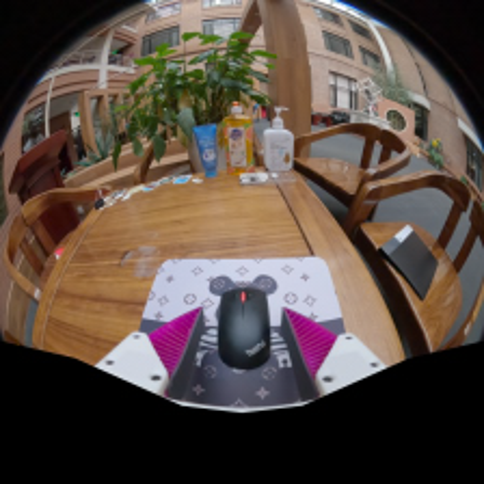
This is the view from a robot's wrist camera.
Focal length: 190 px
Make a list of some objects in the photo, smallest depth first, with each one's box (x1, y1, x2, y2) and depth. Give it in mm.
black computer mouse: [218, 287, 270, 369]; 172 mm
mouse pad: [140, 257, 346, 406]; 237 mm
yellow soap bottle: [223, 102, 255, 175]; 441 mm
blue tube: [192, 123, 218, 177]; 463 mm
white pump bottle: [264, 106, 294, 173]; 476 mm
wooden chair: [294, 123, 411, 207]; 869 mm
wooden chair: [132, 140, 194, 186]; 1445 mm

